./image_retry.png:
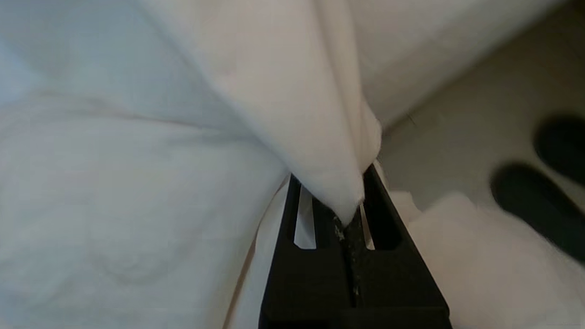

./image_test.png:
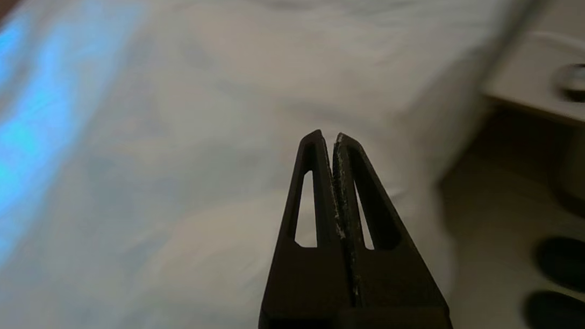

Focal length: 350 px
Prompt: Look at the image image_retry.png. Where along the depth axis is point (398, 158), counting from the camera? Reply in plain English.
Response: It's roughly 0.874 metres from the lens.

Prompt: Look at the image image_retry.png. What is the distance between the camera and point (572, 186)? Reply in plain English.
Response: It's about 0.746 metres away.

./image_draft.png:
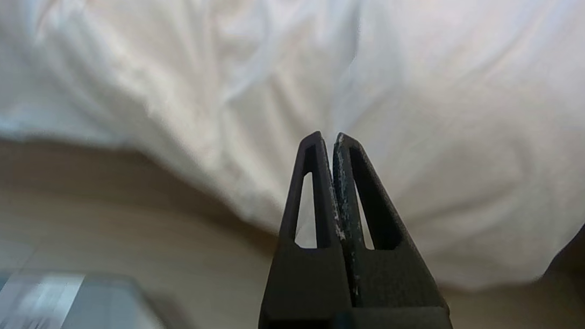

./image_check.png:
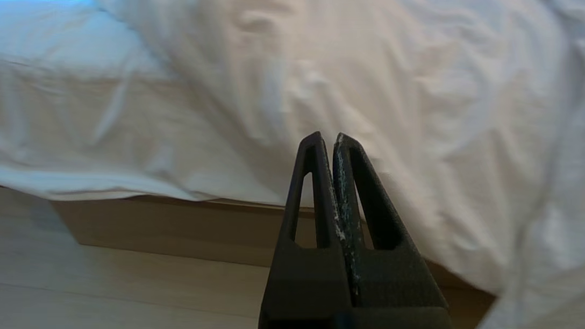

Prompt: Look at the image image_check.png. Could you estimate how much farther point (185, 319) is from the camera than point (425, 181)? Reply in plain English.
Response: Estimated 0.368 metres.

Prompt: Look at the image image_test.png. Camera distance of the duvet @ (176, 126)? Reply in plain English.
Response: It's about 0.492 metres away.

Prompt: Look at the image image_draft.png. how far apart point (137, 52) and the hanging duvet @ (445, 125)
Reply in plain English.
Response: The distance is about 0.349 metres.

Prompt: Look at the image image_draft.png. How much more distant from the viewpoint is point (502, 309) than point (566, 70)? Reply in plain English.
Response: Roughly 0.453 metres farther from the camera.

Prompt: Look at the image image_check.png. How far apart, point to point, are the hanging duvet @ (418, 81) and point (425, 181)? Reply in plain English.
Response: Approximately 0.125 metres.

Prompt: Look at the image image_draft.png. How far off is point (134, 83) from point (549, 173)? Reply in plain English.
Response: My estimate is 0.473 metres.

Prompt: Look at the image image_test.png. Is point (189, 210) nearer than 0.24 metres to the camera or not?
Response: no

